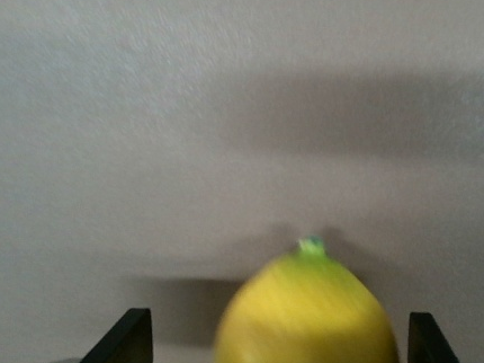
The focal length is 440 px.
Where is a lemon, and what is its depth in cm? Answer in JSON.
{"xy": [306, 350], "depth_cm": 12.5}
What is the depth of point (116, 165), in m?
0.161
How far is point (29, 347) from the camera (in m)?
0.173
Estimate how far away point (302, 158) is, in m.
0.161
